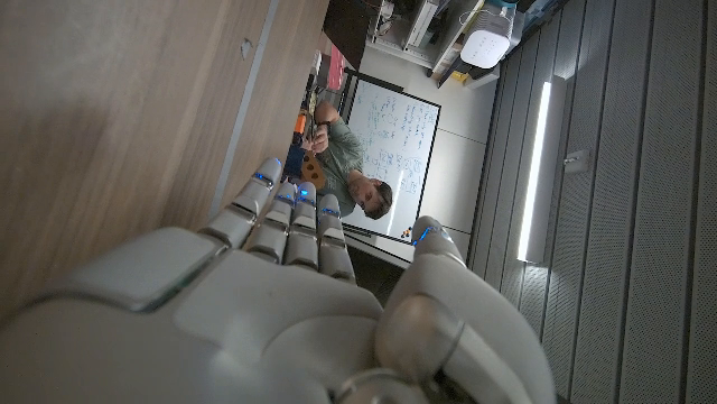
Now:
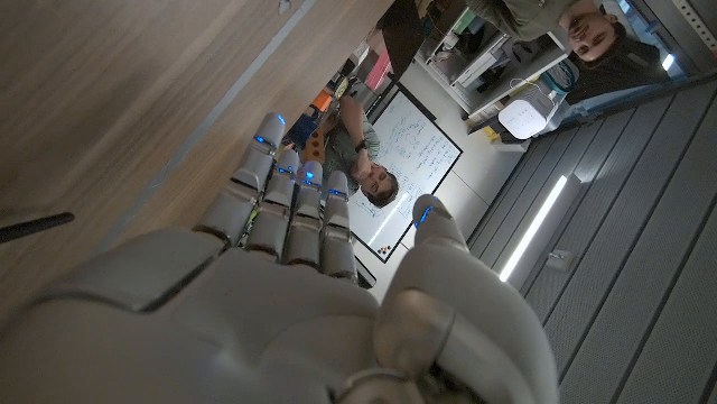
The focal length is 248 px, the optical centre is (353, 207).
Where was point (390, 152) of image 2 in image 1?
[374, 140]
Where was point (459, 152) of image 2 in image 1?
[438, 107]
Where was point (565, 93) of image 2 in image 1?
[514, 4]
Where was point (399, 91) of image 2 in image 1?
[359, 80]
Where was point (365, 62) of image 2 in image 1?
[321, 68]
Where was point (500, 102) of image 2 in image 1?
[457, 43]
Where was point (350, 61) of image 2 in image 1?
[311, 75]
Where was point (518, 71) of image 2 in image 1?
[462, 6]
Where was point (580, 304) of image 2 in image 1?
[616, 193]
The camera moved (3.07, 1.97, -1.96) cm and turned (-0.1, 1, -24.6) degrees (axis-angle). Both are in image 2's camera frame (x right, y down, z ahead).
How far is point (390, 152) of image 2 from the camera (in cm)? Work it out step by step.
Same point in image 1: (374, 140)
Lens distortion: small
Without the rotation = (374, 140) rotated by (0.1, -1, 24.6) degrees = (396, 154)
Disparity in x = 396 − 390 = 6 px, too small to triangulate
Depth by eye ≈ 213.3 cm
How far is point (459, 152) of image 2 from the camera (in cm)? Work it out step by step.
Same point in image 1: (438, 107)
Lens distortion: small
Without the rotation = (438, 107) rotated by (0.1, -1, 24.6) degrees = (467, 150)
Disparity in x = 467 − 459 = 8 px, too small to triangulate
Depth by eye ≈ 224.0 cm
